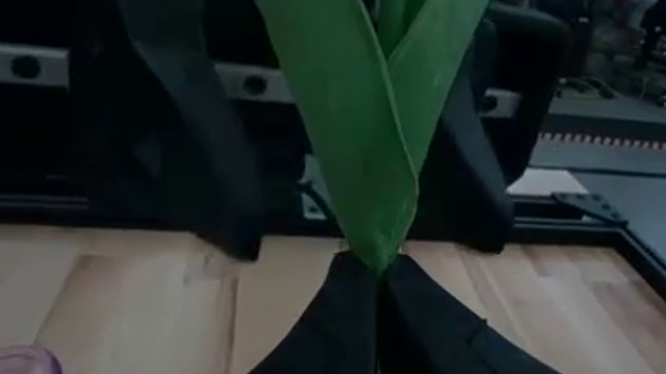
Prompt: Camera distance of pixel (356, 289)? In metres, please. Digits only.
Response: 0.087

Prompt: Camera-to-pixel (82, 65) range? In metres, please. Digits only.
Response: 0.133

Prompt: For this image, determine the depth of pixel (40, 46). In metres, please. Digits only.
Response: 0.139

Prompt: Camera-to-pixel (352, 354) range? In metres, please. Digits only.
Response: 0.066

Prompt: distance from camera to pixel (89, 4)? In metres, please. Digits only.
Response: 0.124

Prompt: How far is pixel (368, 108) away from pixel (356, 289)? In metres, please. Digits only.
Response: 0.032

